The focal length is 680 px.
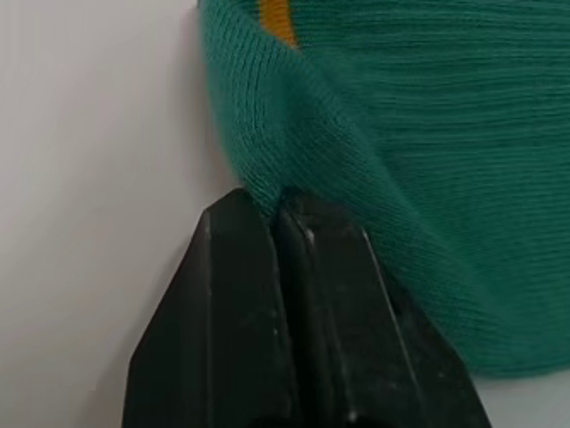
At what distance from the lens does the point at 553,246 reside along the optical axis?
0.109 m

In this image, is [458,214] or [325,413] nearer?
[325,413]

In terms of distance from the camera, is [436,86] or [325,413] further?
[436,86]

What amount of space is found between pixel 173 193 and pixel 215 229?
1.42 inches

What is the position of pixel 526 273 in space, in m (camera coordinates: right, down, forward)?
(0.036, 0.009, 0.106)

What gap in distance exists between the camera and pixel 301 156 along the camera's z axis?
0.308 ft

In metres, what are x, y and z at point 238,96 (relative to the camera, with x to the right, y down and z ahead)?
(-0.007, -0.017, 0.095)

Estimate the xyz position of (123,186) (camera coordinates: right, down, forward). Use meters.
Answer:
(-0.026, -0.004, 0.107)

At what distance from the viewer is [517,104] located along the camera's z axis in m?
0.117

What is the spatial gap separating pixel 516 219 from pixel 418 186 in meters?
0.016

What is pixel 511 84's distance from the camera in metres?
0.117

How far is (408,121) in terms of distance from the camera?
0.111 m

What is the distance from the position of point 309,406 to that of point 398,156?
0.053m

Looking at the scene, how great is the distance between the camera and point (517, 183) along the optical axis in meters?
0.112

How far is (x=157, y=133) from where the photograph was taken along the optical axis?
113mm

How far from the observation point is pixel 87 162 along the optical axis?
0.107 meters

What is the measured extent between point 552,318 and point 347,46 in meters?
0.052

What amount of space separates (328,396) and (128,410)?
1.8cm

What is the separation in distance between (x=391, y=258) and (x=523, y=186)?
0.030 m

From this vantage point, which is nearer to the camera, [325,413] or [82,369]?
[325,413]

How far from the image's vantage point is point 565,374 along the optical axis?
10.7 cm
